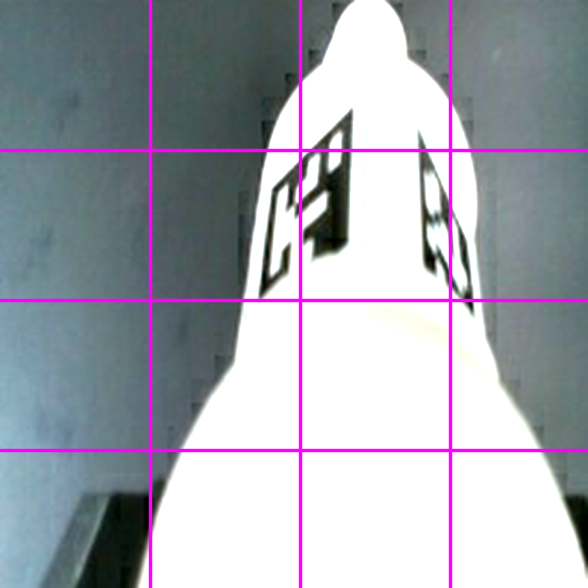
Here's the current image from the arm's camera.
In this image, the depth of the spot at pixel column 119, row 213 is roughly 15.5 cm.
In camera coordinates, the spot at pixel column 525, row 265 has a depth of 16.7 cm.
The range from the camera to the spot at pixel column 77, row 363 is 15.6 cm.
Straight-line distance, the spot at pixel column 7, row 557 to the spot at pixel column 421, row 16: 17.3 cm.
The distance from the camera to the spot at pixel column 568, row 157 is 16.7 cm.
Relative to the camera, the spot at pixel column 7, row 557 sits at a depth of 15.7 cm.
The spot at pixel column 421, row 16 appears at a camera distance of 16.0 cm.
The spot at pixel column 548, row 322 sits 16.9 cm from the camera.
